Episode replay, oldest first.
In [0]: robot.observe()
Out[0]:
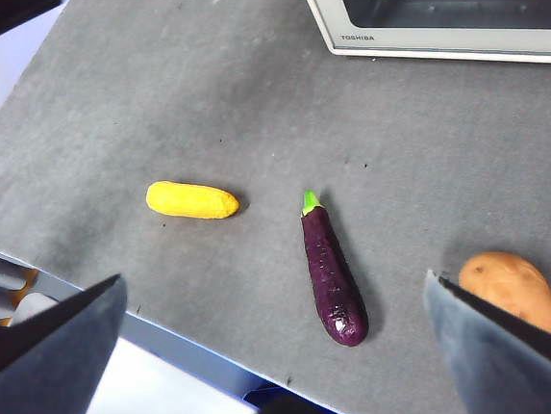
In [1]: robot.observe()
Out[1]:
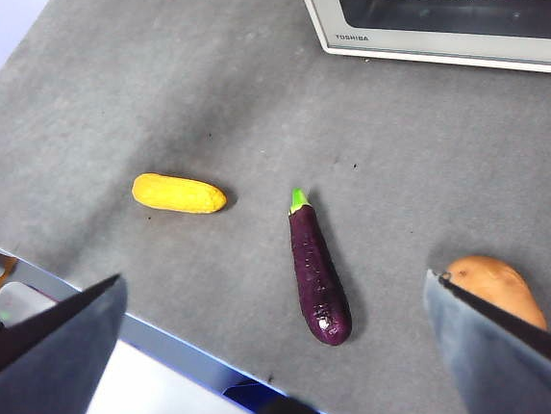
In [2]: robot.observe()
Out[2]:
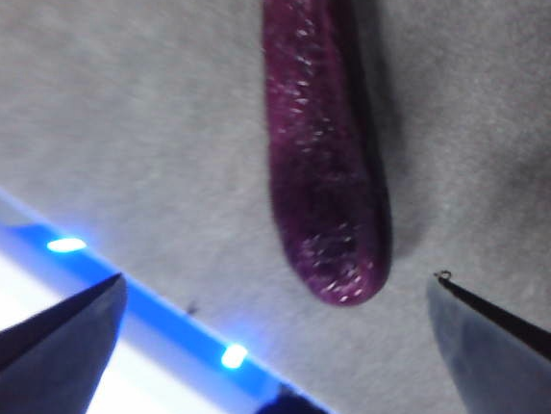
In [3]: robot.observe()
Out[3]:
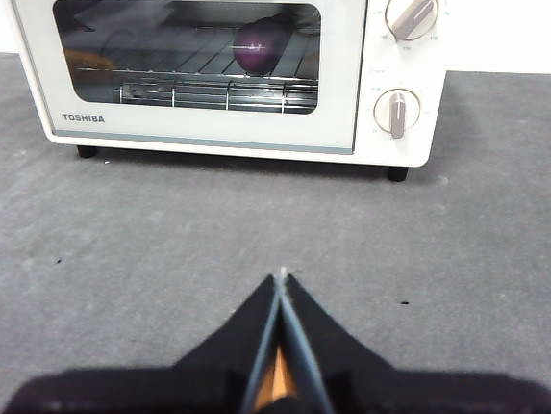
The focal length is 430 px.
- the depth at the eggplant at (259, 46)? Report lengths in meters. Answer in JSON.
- {"result_m": 0.349}
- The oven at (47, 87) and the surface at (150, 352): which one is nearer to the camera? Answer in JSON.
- {"result": "surface at (150, 352)"}
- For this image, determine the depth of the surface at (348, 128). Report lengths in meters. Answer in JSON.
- {"result_m": 0.374}
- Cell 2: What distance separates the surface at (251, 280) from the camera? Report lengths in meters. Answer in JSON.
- {"result_m": 0.207}
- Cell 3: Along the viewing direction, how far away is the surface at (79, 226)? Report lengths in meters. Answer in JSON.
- {"result_m": 0.355}
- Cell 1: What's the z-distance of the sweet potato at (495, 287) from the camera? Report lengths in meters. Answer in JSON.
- {"result_m": 0.347}
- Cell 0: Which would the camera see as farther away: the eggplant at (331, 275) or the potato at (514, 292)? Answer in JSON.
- {"result": "eggplant"}
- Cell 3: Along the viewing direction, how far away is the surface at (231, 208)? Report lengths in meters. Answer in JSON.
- {"result_m": 0.375}
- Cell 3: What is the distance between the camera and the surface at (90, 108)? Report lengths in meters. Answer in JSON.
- {"result_m": 0.401}
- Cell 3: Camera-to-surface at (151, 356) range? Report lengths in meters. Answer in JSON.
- {"result_m": 0.252}
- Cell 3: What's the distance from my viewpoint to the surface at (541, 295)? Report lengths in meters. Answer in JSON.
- {"result_m": 0.288}
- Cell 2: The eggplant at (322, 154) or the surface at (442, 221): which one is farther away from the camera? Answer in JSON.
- {"result": "surface at (442, 221)"}
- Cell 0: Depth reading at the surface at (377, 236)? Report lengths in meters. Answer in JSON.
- {"result_m": 0.459}
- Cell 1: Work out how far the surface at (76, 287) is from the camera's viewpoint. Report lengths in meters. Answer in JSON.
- {"result_m": 0.575}
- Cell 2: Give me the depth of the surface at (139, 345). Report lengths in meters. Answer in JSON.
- {"result_m": 0.228}
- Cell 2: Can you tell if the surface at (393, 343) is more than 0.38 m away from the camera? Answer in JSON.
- {"result": false}
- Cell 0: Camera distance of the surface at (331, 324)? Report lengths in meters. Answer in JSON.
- {"result_m": 0.404}
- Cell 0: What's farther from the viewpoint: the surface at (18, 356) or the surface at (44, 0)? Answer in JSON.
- {"result": "surface at (44, 0)"}
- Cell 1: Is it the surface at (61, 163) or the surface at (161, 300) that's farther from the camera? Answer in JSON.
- {"result": "surface at (61, 163)"}
